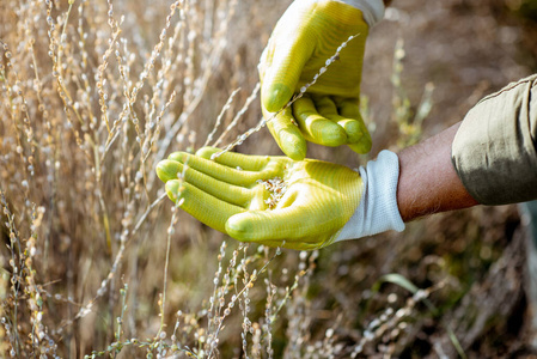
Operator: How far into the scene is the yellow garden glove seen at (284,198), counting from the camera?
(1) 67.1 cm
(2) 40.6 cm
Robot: (1) 67.1 cm
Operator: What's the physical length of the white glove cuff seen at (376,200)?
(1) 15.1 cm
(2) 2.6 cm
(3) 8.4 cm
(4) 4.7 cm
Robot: (3) 8.4 cm
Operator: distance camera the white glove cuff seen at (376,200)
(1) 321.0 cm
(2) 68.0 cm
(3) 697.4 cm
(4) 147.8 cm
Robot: (2) 68.0 cm
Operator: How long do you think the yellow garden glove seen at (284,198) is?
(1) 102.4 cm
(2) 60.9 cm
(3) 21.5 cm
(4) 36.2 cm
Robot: (3) 21.5 cm
